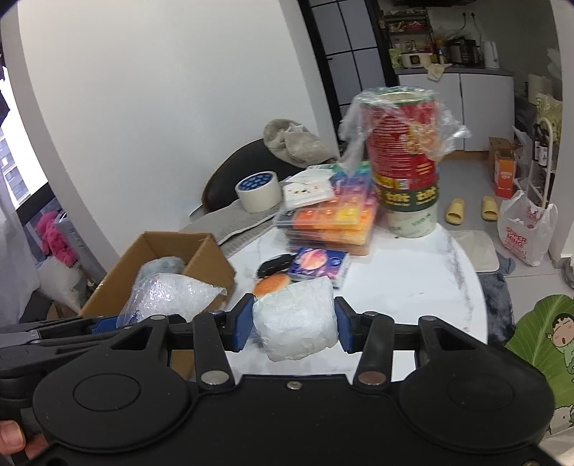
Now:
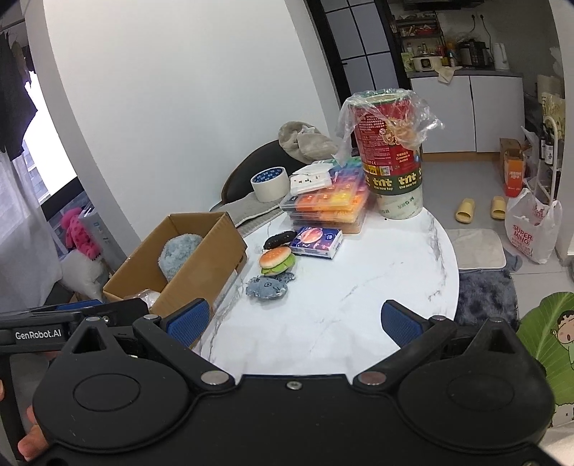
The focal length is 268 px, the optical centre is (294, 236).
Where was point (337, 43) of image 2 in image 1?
[322, 38]
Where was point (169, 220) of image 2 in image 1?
[144, 239]
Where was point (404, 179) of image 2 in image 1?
[423, 194]
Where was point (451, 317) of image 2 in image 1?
hidden
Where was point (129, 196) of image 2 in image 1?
[102, 204]
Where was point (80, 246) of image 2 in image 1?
[57, 252]
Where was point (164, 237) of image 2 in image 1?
[139, 259]
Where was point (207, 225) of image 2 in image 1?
[188, 247]
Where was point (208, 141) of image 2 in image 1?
[187, 140]
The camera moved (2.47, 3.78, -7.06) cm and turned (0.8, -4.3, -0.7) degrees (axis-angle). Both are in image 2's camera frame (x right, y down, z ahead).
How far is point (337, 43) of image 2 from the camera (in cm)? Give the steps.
Match in image 1: (322, 38)
Lens distortion: too large to triangulate
Depth by eye ≈ 206.5 cm
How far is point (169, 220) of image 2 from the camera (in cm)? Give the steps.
Match in image 1: (144, 239)
Lens distortion: too large to triangulate
Depth by eye ≈ 47.3 cm
